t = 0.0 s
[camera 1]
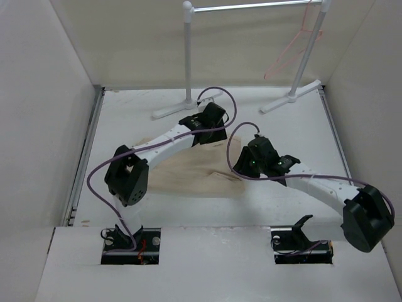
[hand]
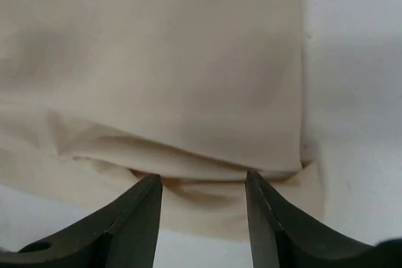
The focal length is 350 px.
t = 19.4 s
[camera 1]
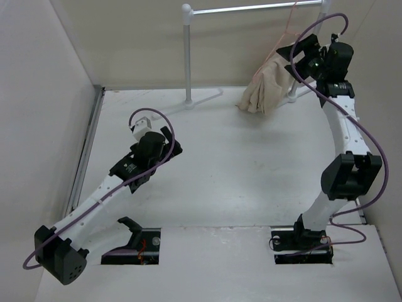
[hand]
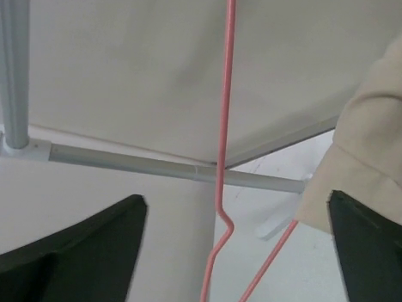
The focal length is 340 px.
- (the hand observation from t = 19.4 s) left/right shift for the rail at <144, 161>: left by 131 mm
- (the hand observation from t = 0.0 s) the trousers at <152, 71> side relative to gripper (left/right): left
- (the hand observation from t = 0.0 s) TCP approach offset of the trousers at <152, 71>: 87 mm
